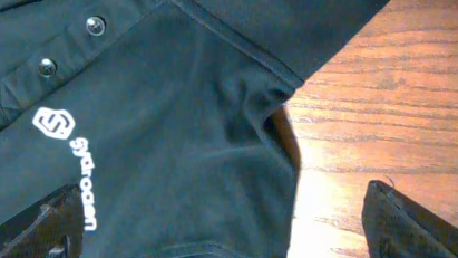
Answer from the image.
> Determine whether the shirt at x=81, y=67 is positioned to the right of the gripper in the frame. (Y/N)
N.
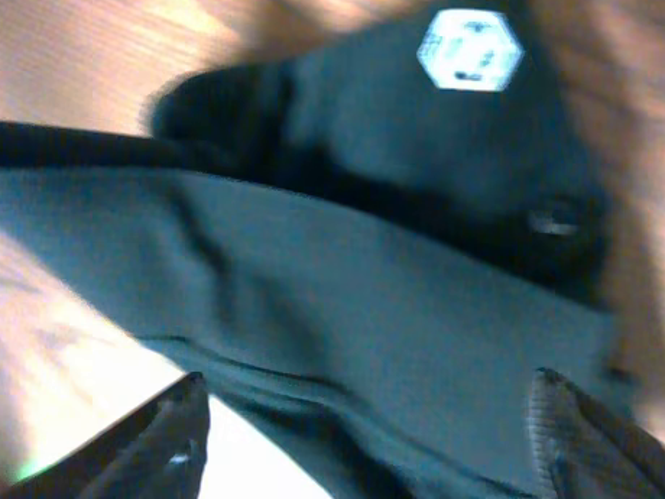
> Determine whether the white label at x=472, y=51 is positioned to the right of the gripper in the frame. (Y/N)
Y.
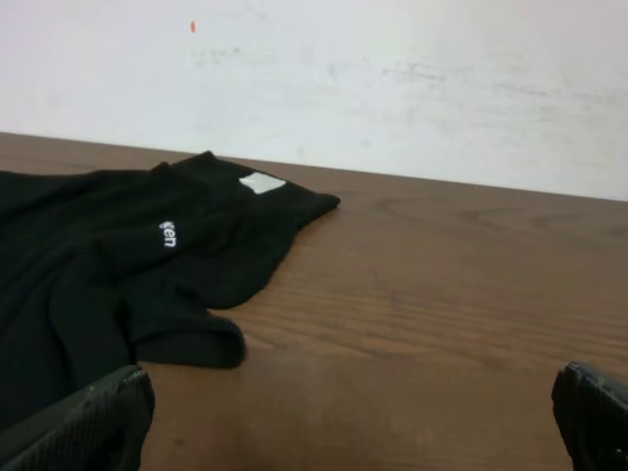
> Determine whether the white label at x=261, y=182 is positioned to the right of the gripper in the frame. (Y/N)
N.
